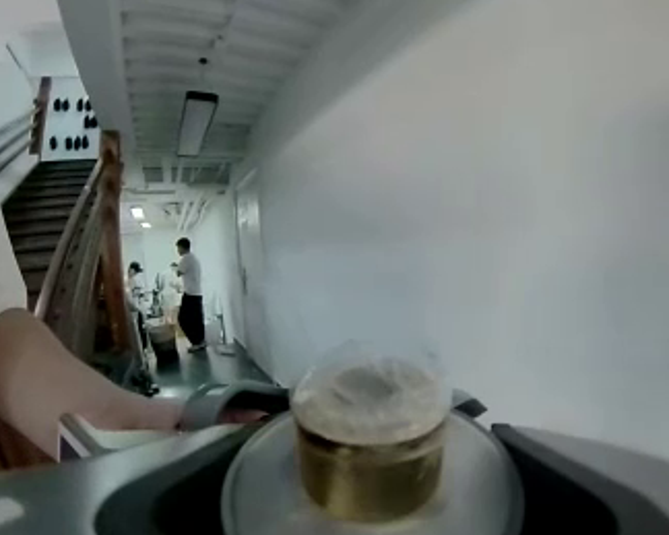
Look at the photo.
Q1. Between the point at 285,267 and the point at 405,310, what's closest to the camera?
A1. The point at 405,310

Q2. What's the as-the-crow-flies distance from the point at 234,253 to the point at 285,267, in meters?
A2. 1.90 metres

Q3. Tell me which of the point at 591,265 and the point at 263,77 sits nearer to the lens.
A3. The point at 591,265

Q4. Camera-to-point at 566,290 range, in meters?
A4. 0.66 metres

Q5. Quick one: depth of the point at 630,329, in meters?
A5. 0.51 metres

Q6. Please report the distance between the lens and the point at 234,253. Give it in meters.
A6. 4.07 metres

